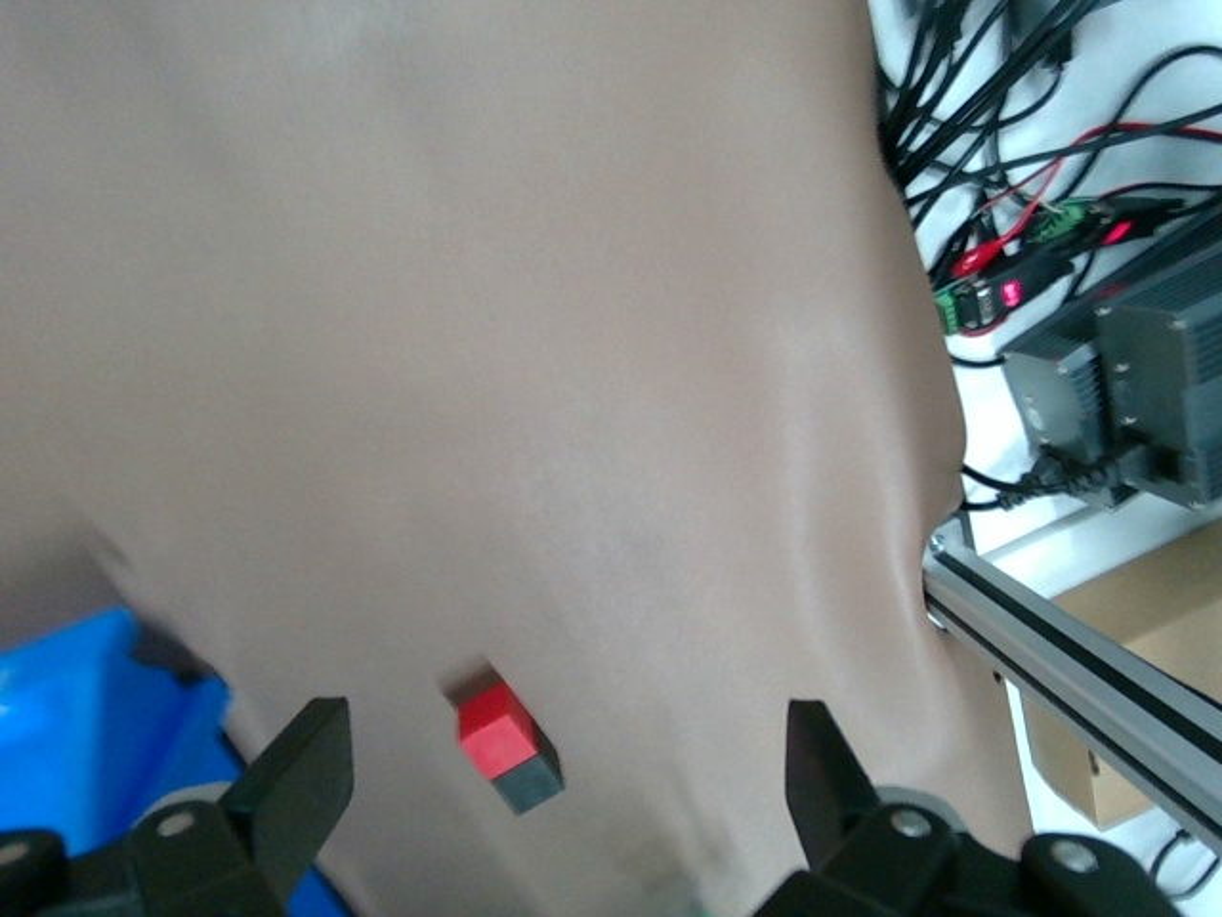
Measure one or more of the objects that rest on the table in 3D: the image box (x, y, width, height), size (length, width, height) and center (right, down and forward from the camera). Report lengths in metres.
1. red and gray block: [458, 682, 105, 132]; [0.079, 0.042, 0.036]; [-0.060, 0.174, 0.451] m

